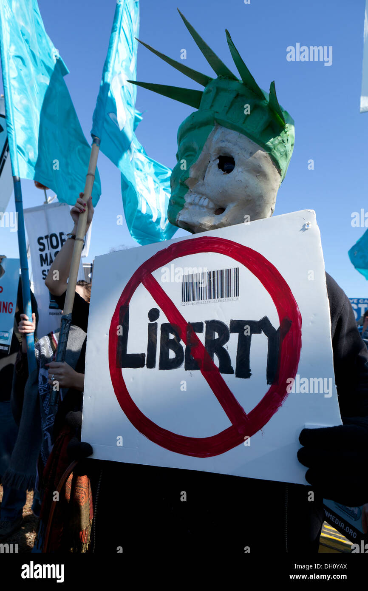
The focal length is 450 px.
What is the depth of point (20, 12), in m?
1.53
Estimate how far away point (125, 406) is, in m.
0.90
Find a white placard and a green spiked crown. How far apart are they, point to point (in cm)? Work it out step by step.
White placard: at (242, 350), depth ≈ 81.1 cm
Green spiked crown: at (233, 101), depth ≈ 106.9 cm
Gap in the image plane ≈ 56.5 cm
Depth gap = 106.9 - 81.1 = 25.8 cm
Total distance = √(gap in the image plane² + depth gap²) = √(56.5² + 25.8²) = 62.1 cm
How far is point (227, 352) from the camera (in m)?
0.82
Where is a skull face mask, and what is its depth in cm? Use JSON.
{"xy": [225, 146], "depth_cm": 105.6}
